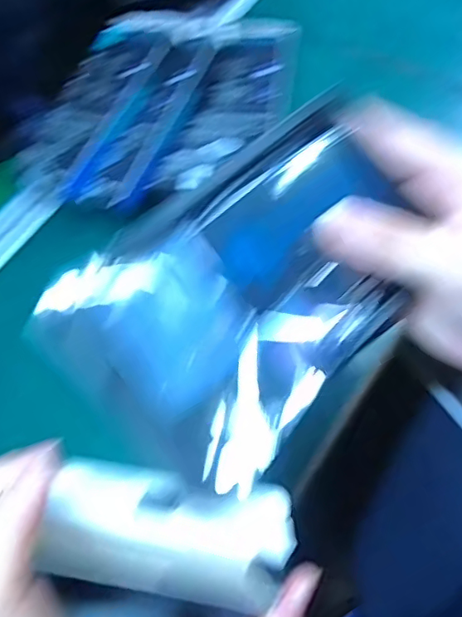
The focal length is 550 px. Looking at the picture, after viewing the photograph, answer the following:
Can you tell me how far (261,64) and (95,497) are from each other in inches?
15.69

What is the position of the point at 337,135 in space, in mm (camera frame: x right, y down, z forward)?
(47, -76, 239)

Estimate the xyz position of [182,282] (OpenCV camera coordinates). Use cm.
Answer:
(-1.9, -1.0, 21.4)

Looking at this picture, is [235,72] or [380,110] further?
[235,72]

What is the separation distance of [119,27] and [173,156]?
0.502 feet

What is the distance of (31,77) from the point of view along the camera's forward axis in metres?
0.51

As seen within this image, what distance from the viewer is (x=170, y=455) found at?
20.5 cm

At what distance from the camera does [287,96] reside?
447 millimetres

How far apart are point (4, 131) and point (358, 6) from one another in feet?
1.18

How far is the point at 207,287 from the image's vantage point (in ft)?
0.71

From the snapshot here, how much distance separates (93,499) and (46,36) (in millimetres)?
476

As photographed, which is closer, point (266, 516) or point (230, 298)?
point (266, 516)

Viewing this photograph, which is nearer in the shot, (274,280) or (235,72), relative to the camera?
(274,280)

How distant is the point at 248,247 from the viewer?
224 mm

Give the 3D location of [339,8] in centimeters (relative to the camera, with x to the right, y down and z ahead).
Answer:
(10.8, -29.6, 53.8)

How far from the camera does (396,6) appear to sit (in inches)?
20.71

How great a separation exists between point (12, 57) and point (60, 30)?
0.05m

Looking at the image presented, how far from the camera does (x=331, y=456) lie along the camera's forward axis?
1.160 feet

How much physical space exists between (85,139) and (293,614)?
1.229 ft

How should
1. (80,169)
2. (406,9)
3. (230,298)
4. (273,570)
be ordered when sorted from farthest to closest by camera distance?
(406,9), (80,169), (230,298), (273,570)

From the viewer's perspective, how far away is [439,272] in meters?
0.22

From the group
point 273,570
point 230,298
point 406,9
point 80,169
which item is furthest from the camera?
point 406,9

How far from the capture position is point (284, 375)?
0.21 meters
